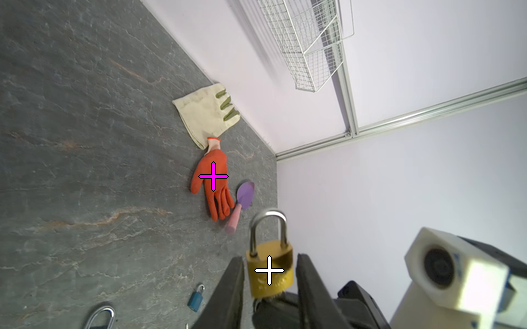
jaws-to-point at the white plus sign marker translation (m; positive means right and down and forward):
[0.002, 0.000, -0.001]
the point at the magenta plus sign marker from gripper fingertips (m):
0.409
